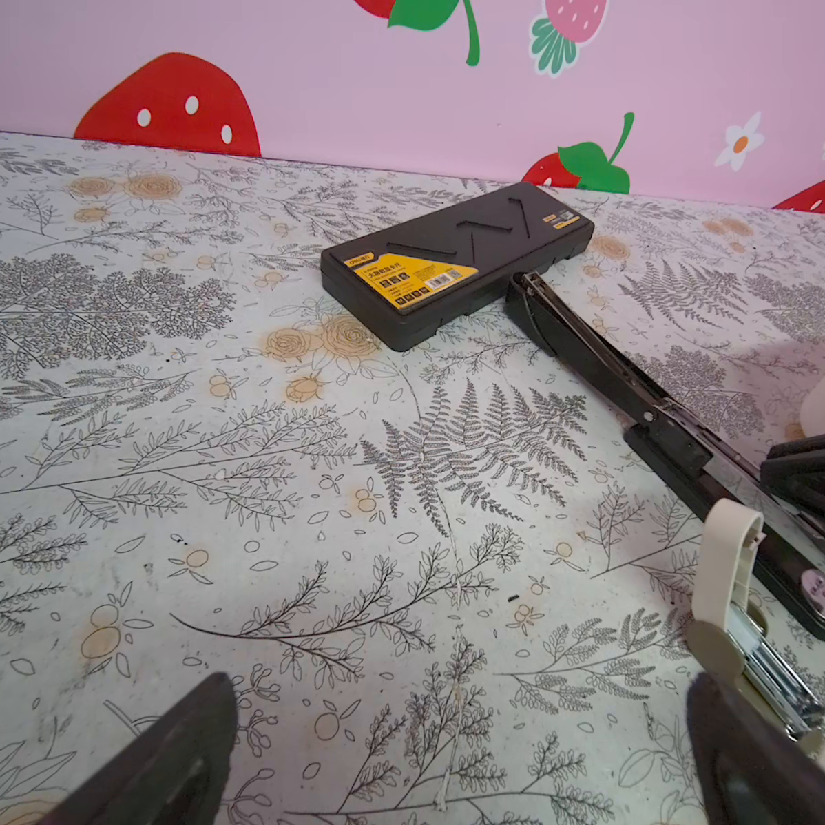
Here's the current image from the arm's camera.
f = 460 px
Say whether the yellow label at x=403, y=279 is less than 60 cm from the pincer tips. Yep.
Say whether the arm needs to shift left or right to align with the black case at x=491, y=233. right
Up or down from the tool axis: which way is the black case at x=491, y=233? up
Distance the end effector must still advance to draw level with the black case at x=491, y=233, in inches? 13.7
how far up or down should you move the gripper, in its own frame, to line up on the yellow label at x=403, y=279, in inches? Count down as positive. -1.3
